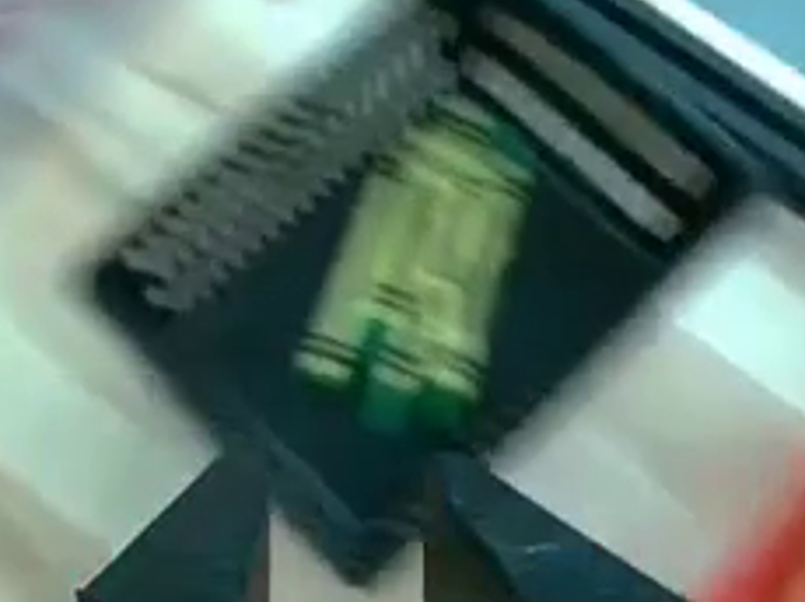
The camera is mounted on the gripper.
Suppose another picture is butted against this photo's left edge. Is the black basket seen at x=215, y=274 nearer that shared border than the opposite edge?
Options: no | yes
yes
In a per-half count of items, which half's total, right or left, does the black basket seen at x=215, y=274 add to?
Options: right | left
left
